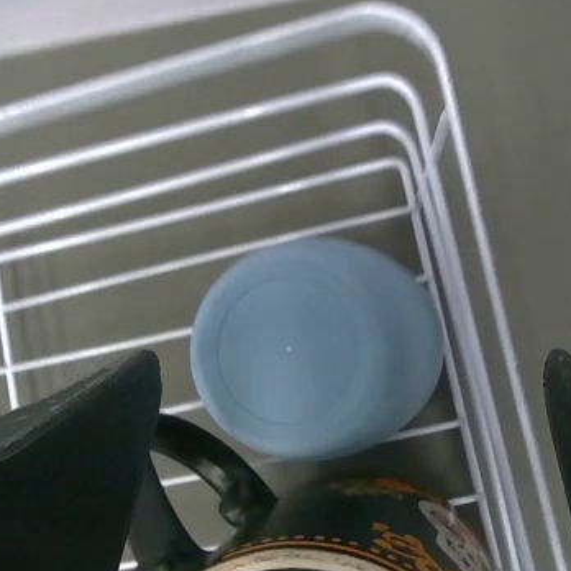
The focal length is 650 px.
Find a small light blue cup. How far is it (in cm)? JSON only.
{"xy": [319, 348], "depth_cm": 15.9}
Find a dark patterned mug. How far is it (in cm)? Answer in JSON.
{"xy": [343, 570], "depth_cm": 14.6}
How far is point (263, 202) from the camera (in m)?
0.292
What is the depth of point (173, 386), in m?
0.288
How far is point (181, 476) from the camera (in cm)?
27.7
